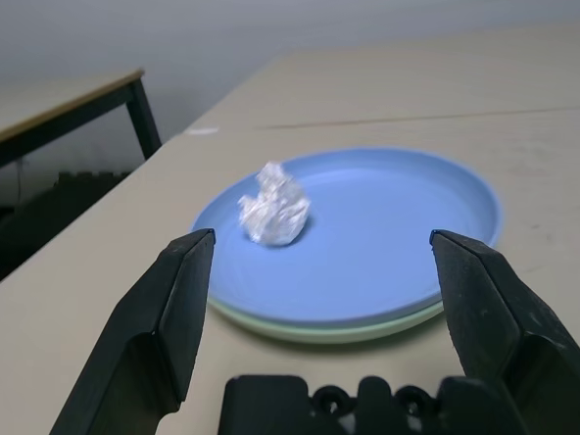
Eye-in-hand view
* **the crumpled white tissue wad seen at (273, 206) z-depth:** 260 mm.
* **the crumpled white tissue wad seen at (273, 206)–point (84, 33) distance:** 1584 mm.
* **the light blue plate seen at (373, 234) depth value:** 261 mm.
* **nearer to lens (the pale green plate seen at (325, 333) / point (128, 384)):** Point (128, 384).
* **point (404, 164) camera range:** 301 mm.
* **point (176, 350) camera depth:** 87 mm.
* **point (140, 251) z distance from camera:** 307 mm.
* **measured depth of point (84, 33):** 1460 mm.
